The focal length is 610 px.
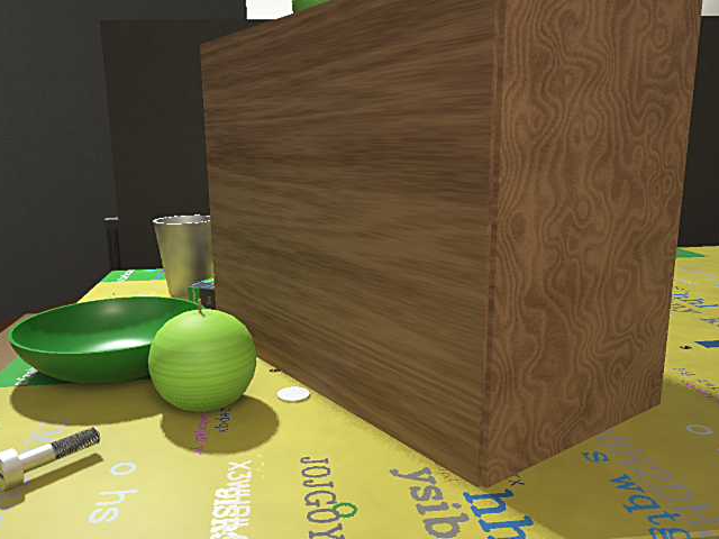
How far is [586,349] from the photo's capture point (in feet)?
1.311

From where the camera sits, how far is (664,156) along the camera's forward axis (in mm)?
417

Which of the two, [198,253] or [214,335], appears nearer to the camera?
[214,335]

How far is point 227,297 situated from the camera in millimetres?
604

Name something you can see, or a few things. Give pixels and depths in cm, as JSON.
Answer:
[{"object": "coin", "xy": [293, 394], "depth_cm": 48.1}, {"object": "bolt", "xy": [37, 458], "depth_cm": 35.9}, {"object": "bowl", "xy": [96, 335], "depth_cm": 58.6}, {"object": "cup", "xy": [184, 250], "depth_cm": 76.7}]

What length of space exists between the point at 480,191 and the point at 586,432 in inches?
7.68

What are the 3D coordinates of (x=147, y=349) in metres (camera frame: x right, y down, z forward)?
(-0.168, 0.063, 0.472)

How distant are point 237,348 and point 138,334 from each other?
8.22 inches

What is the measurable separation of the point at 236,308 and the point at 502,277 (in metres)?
0.324

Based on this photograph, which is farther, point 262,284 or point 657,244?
point 262,284

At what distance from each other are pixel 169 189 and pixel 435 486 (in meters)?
0.829

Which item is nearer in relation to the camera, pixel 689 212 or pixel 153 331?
pixel 153 331

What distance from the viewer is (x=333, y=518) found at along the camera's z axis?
33.0 cm

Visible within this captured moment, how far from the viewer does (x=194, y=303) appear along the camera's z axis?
0.586 m

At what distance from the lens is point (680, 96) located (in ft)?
1.365

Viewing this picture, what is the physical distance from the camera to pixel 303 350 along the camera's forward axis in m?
0.498

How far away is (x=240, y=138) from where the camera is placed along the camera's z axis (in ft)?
1.753

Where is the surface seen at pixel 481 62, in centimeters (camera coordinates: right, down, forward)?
(6.1, -10.5, 31.5)
